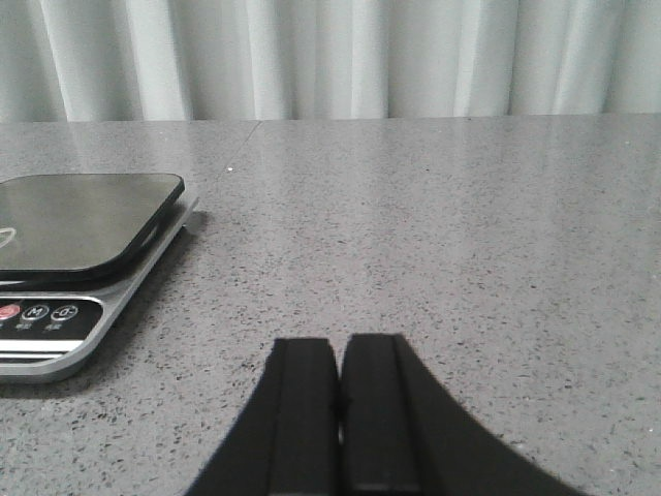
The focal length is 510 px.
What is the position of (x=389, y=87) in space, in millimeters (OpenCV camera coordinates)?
(85, -201, 690)

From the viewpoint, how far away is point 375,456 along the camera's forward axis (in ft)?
0.243

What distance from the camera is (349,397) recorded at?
8.8 cm

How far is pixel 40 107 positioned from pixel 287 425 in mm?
799

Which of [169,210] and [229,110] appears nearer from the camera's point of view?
[169,210]

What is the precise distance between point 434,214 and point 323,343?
1.008 ft

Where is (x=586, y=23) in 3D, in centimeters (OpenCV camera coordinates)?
(31.2, -25.6, 61.9)

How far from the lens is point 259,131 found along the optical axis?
639 mm

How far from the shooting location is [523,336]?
25.9cm

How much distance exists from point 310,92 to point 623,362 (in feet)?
1.823

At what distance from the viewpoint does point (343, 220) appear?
39.1 centimetres

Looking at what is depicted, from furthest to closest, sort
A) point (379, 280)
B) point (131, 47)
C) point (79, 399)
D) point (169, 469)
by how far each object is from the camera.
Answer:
point (131, 47) → point (379, 280) → point (79, 399) → point (169, 469)

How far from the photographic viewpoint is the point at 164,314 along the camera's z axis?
28.5 cm

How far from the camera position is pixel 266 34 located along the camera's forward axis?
25.62 inches

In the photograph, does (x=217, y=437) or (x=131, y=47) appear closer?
(x=217, y=437)

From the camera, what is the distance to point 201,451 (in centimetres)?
20.1

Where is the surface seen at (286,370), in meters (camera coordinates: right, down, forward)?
(-0.007, 0.025, 0.094)

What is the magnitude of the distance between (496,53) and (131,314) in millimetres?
561

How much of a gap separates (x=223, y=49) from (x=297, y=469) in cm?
69.4

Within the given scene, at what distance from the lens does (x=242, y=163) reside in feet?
1.723

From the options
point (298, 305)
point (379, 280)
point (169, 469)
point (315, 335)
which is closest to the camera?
point (169, 469)

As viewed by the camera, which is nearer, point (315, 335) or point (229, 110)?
point (315, 335)

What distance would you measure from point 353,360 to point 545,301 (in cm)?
22.1
